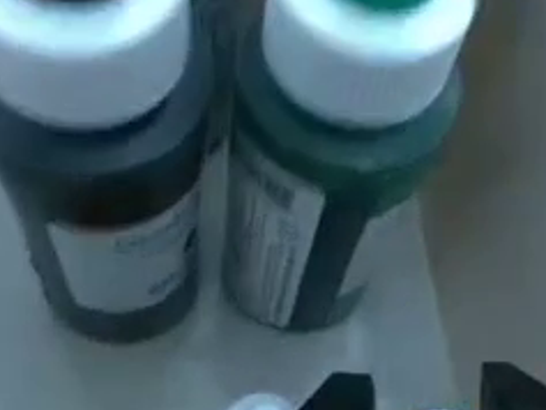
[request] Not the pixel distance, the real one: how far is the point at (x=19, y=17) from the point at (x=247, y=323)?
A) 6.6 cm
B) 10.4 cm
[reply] B)
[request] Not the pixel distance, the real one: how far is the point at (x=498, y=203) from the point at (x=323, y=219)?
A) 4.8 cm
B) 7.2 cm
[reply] A)
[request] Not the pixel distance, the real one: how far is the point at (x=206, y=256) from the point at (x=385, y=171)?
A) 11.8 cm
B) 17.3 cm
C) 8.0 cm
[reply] C)
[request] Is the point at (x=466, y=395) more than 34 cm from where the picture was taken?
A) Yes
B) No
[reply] B)
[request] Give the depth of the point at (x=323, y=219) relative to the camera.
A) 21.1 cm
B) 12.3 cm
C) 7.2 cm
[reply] B)
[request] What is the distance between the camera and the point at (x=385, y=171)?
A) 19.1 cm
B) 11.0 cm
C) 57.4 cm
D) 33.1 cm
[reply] B)
